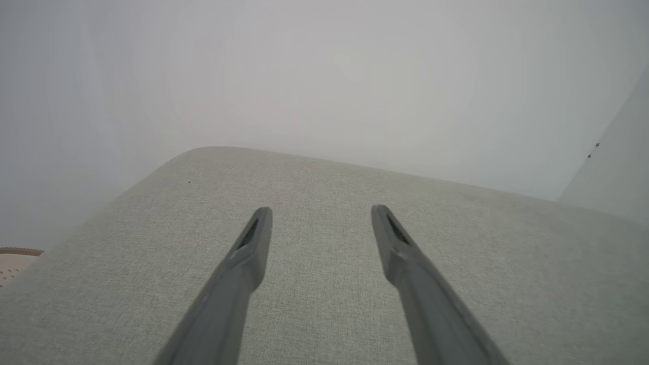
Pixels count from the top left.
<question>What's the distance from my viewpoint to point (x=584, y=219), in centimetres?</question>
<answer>Roughly 36.1 centimetres from the viewpoint.</answer>
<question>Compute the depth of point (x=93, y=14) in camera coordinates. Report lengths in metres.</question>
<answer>0.538 metres.</answer>
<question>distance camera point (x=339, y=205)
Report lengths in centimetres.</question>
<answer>The depth is 35.3 centimetres.</answer>
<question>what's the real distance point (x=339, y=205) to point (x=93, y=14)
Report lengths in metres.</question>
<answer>I get 0.712 metres.</answer>
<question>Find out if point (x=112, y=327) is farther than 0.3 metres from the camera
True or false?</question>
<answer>false</answer>
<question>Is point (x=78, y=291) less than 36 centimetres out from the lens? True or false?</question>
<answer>true</answer>
